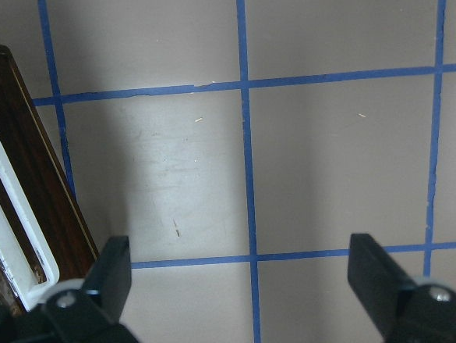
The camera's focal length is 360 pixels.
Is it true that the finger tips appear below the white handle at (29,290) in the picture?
No.
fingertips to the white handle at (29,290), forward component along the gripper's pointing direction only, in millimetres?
150 mm.
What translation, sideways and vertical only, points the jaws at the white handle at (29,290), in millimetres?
184 mm left; 121 mm down.
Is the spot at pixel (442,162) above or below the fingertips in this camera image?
Above.
